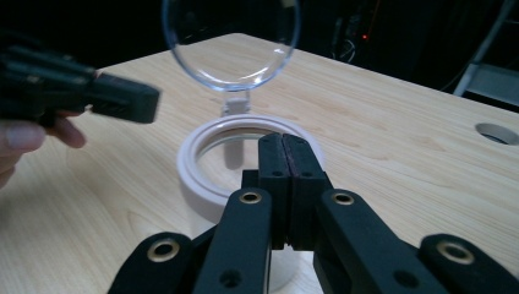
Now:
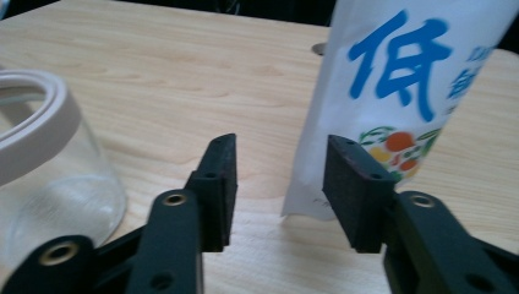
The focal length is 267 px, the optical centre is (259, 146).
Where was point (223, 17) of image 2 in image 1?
[372, 74]
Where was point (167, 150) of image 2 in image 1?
hidden
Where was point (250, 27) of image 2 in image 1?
[400, 90]
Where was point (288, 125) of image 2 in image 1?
[460, 213]
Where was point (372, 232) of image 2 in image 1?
on the gripper
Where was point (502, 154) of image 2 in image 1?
out of view
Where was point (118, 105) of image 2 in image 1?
hidden
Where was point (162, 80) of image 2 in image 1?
[319, 127]
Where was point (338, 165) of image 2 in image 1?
on the gripper
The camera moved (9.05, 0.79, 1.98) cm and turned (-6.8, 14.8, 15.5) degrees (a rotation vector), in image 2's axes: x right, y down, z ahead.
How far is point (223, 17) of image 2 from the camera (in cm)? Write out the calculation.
Same point in image 1: (372, 74)
Lens distortion: small
With the camera's turn undone = (372, 74) rotated by (6.8, -14.8, -15.5) degrees = (275, 26)
Disparity in x = 275 − 223 = 52 px
Pixels from centre = 275 − 259 = 16 px
Depth = (focal length × move right − pixels from centre × move ahead) ÷ disparity = (267 × 9.05 − 16 × 1.98) ÷ 52 = (2416.35 − 31.68) ÷ 52 = 2384.67 ÷ 52 = 45.9 cm
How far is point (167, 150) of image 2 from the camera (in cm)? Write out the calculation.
Same point in image 1: hidden, so can't triangulate
Depth ≈ 23.2 cm
